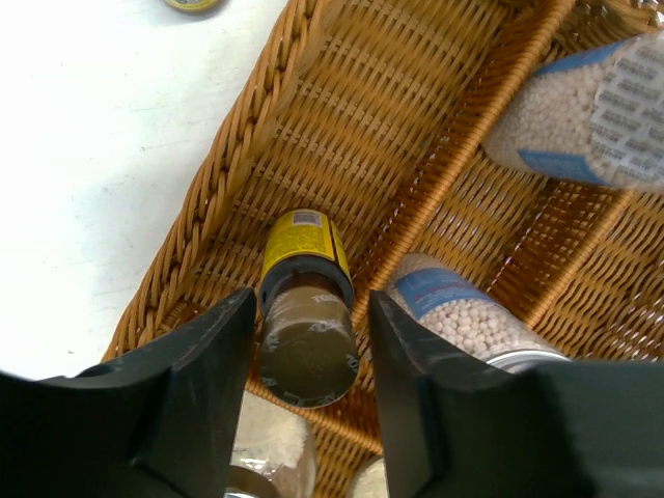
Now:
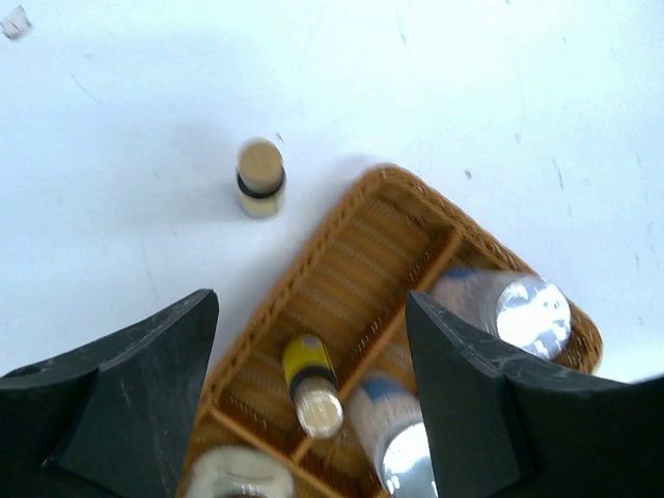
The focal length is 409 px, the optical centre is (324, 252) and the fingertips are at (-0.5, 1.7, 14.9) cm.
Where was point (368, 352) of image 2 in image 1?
[408, 226]
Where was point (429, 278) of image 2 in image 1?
[506, 91]
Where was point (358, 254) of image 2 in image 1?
[379, 65]
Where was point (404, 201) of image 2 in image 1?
out of view
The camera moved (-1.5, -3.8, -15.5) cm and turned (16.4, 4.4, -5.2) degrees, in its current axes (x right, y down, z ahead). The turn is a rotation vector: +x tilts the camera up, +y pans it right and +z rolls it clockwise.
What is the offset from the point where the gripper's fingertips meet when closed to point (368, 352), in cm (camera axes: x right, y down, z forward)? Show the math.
Match in image 1: (408, 226)
Lens distortion: small
With the camera's turn undone = (408, 226) rotated by (-16.4, -4.4, 5.2) degrees = (374, 351)
Disparity in x = 374 - 368 = 6 px, too small to triangulate
Depth ≈ 36.6 cm
Right of the camera = (x - centre x) * depth / focal length = (368 - 324) * 36.6 / 409 = 3.9 cm
Down from the camera = (y - centre y) * depth / focal length = (352 - 252) * 36.6 / 409 = 8.9 cm
From the fingertips = (right, down, depth) - fingertips = (3.9, 8.9, 36.6) - (-0.5, 1.7, 14.9) = (4.4, 7.2, 21.7) cm
Between the fingers? no
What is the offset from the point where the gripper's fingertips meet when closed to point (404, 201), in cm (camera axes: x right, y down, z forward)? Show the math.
Match in image 1: out of view, so can't triangulate
Depth ≈ 39.6 cm
Right of the camera = (x - centre x) * depth / focal length = (404 - 324) * 39.6 / 409 = 7.7 cm
Down from the camera = (y - centre y) * depth / focal length = (201 - 252) * 39.6 / 409 = -4.9 cm
From the fingertips = (right, down, depth) - fingertips = (7.7, -4.9, 39.6) - (-0.5, 1.7, 14.9) = (8.2, -6.6, 24.7) cm
Between the fingers? no
